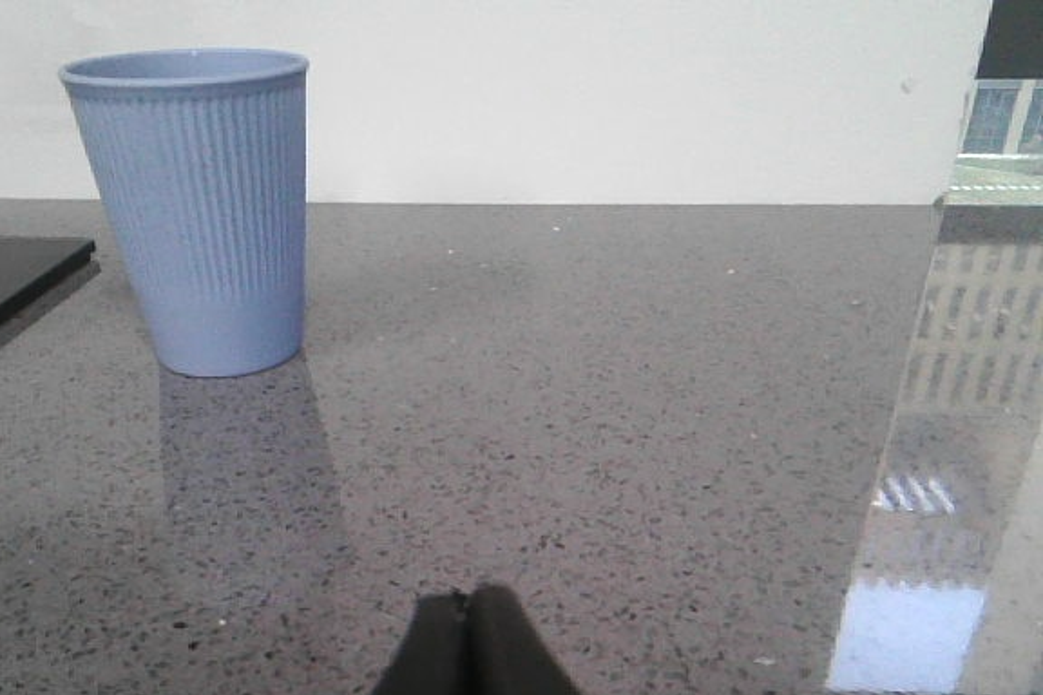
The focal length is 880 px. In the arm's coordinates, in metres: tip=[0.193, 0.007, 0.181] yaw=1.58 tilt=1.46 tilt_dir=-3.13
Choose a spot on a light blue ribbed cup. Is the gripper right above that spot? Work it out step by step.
Light blue ribbed cup: at (192, 131)
Where the gripper would land: below the picture
Gap right in the picture ≈ -0.081 m
Gap up in the picture ≈ 0.199 m
Picture right, in the arm's axes = (cos(yaw), sin(yaw)) = (cos(1.58), sin(1.58)) = (-0.009, 1.000)
Picture up, in the arm's axes = (-sin(yaw), cos(yaw)) = (-1.000, -0.009)
Move = gap right × picture right + gap up × picture up = -0.081 × (-0.009, 1.000) + 0.199 × (-1.000, -0.009) = (-0.198, -0.083) m
Goal = tip + move = (0.193, 0.007) + (-0.198, -0.083) = (-0.005, -0.076) m
Length of the move = √((-0.198)² + (-0.083)²) = 0.215 m
Lined up (within 0.02 m)? 0.215 ≥ 0.02, so no
